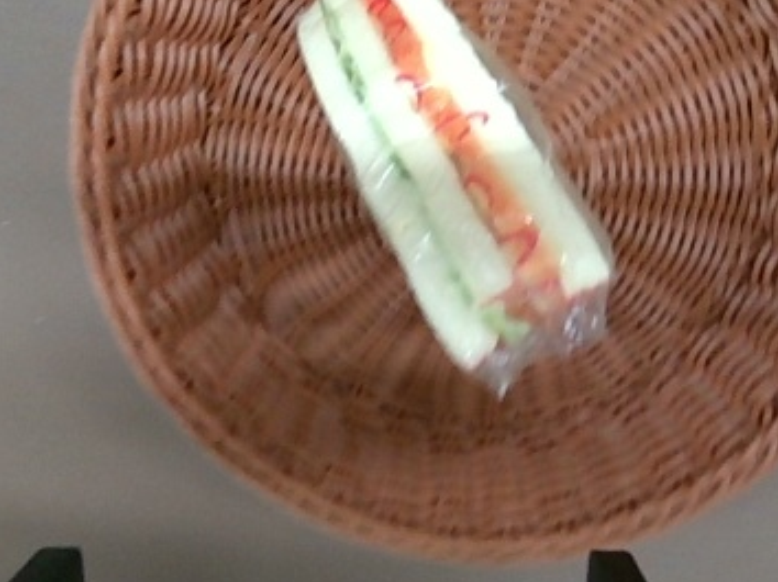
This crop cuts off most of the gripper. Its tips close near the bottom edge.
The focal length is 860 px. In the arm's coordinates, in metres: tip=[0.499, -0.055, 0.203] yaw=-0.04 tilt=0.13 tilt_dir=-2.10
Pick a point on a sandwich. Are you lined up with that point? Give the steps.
Sandwich: pixel (451, 163)
Spot straight below the gripper: (400, 294)
Offset right in the picture ≈ 0.021 m
Offset up in the picture ≈ 0.063 m
Picture right, in the arm's axes = (cos(yaw), sin(yaw)) = (cos(-0.04), sin(-0.04)) = (0.999, -0.040)
Picture up, in the arm's axes = (-sin(yaw), cos(yaw)) = (0.040, 0.999)
Move = offset right * picture right + offset up * picture up = 0.021 * (0.999, -0.040) + 0.063 * (0.040, 0.999) = (0.023, 0.062) m
New position = tip + move = (0.499, -0.055) + (0.023, 0.062) = (0.522, 0.007) m
Distance to move = sqrt(0.023^2 + 0.062^2) = 0.066 m
Lined up (within 0.02 m)? 0.066 >= 0.02, so no
